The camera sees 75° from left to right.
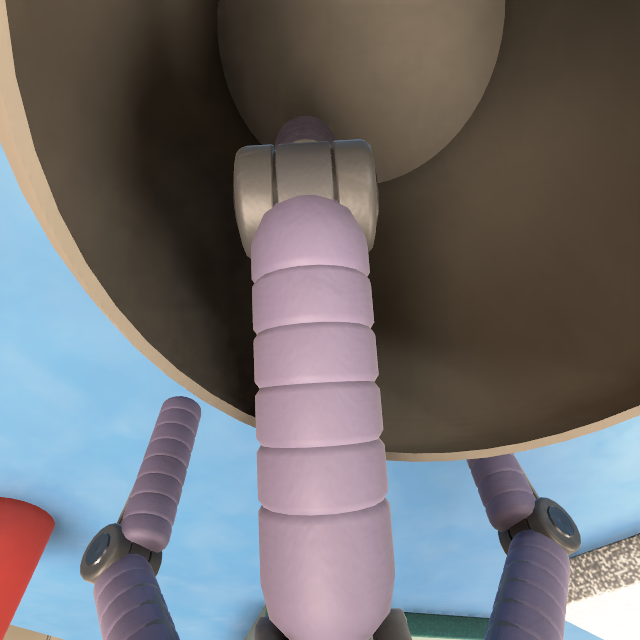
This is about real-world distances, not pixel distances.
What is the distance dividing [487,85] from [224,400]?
127 mm

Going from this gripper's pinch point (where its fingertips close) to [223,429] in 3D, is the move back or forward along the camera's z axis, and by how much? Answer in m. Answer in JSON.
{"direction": "forward", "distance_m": 0.092}

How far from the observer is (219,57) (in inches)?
4.62

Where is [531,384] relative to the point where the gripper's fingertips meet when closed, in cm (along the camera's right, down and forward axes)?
(3.3, 0.5, -6.8)

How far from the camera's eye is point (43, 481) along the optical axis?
248mm

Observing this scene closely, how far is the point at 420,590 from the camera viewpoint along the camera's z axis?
1.231ft

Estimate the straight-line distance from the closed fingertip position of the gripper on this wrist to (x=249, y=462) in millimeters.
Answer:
142

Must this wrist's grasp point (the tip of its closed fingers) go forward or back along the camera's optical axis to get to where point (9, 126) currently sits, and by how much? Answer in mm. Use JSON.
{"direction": "back", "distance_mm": 104}

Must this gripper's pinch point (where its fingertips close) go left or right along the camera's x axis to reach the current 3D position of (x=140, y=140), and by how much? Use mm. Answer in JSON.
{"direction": "left", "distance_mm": 25}

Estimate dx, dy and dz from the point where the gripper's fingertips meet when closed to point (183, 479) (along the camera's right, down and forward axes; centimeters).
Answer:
(-4.1, 4.4, -0.5)

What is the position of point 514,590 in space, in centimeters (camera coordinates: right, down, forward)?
(4.3, 6.0, 9.2)

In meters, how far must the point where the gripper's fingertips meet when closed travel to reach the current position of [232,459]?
0.142

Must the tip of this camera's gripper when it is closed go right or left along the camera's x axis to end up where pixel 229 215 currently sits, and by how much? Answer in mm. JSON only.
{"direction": "left", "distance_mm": 18}

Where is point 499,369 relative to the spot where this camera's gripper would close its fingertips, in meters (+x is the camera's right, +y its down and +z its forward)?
(0.030, 0.003, -0.064)

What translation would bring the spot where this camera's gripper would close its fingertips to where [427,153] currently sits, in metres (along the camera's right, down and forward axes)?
(0.036, -0.060, 0.004)

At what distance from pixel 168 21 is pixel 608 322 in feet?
0.283

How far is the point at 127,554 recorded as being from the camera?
108mm

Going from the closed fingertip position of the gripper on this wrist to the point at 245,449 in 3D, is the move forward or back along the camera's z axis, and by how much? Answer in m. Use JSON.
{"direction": "forward", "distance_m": 0.103}

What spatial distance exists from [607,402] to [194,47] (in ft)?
0.334

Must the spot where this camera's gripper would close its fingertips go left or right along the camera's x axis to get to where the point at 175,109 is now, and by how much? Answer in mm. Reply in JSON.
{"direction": "left", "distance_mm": 25}
